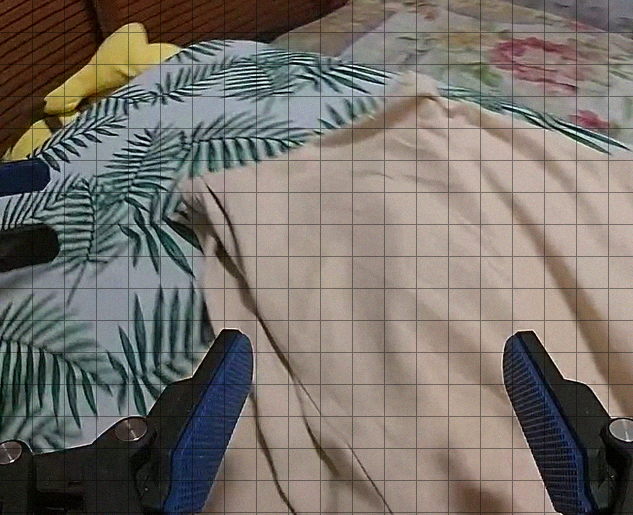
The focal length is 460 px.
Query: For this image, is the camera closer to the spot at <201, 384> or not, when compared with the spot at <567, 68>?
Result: yes
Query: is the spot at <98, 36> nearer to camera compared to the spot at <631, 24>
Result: yes
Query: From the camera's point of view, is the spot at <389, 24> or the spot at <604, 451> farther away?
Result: The spot at <389, 24> is the farther one.
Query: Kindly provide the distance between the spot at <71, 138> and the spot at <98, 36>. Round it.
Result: roughly 64 centimetres
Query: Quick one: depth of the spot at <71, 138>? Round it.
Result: The camera is 34 centimetres from the spot at <71, 138>.
